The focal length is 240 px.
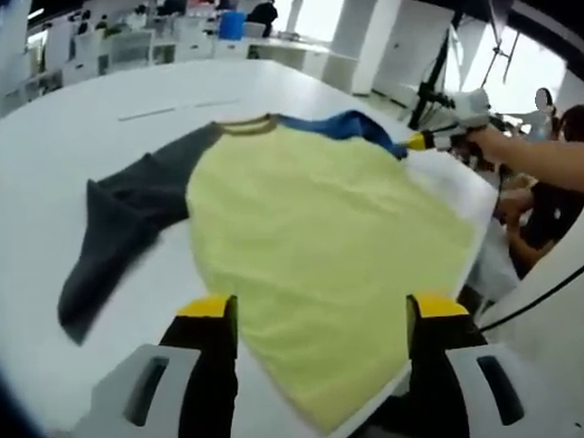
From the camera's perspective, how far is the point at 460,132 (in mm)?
325

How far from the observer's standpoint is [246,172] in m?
0.30

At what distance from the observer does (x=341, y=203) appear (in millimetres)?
292

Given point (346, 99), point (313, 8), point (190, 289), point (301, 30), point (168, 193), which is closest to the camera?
point (190, 289)

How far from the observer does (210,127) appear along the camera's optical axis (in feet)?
1.23

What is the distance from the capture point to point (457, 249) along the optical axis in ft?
0.87

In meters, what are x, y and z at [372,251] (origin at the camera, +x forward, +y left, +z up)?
(0.244, -0.086, -0.036)

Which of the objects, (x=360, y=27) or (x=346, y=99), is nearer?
(x=346, y=99)

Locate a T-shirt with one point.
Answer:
(312, 258)

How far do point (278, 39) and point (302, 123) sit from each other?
11.714 feet

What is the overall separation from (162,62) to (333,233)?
2.53 meters

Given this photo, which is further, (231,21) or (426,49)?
(426,49)

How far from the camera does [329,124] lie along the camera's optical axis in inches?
17.74

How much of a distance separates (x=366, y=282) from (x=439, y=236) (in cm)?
15.0

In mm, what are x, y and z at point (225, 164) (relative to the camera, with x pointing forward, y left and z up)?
(308, 91, 72)

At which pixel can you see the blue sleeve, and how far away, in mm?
(340,125), 447 mm

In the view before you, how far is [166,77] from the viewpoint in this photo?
60.6 cm

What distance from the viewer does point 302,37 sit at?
4161 mm

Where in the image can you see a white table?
(56,147)

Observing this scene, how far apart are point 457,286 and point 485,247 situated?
626mm
